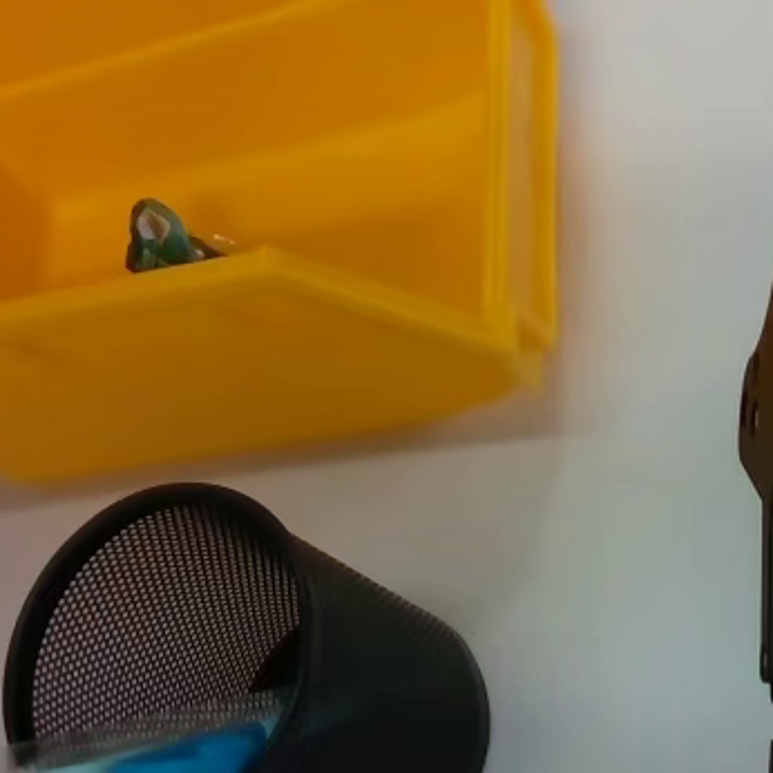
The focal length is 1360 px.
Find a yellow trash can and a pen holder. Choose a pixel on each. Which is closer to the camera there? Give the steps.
Yellow trash can: pixel (365, 144), depth ≈ 46.8 cm
Pen holder: pixel (182, 604), depth ≈ 36.3 cm
Depths: 36.3 < 46.8
Answer: pen holder
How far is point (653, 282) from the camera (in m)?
0.41
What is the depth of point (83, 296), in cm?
33.0
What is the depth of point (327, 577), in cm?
31.8
